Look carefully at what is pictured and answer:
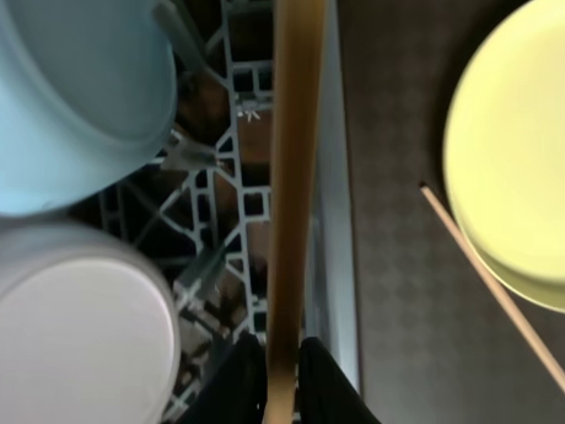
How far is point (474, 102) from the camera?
232mm

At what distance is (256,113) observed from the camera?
0.723 ft

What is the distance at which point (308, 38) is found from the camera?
6.1 centimetres

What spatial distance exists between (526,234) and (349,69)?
14.5cm

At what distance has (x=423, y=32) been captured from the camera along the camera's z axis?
0.756ft

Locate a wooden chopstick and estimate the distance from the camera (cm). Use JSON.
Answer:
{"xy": [294, 177], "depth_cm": 7.0}

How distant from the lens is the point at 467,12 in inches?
9.09

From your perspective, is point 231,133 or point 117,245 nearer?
point 117,245

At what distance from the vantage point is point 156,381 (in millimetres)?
170

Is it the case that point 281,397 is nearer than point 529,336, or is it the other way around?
point 281,397

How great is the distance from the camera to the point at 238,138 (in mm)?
221

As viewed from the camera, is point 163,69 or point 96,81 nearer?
point 96,81

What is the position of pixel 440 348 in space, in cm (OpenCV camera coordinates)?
(9.8, 8.5, 24.7)

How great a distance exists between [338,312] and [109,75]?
17.1cm

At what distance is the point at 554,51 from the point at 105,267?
263 millimetres

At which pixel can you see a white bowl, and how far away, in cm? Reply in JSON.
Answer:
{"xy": [20, 325], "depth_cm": 13.2}

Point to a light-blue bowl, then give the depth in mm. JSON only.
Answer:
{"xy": [31, 92], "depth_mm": 112}

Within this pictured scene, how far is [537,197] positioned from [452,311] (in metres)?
0.084

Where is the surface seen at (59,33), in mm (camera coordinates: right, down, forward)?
(-66, -53, 118)

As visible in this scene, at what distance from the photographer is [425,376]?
9.76 inches
